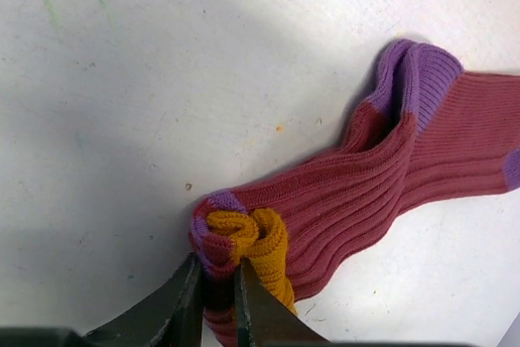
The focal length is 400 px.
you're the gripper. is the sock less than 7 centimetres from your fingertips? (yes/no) No
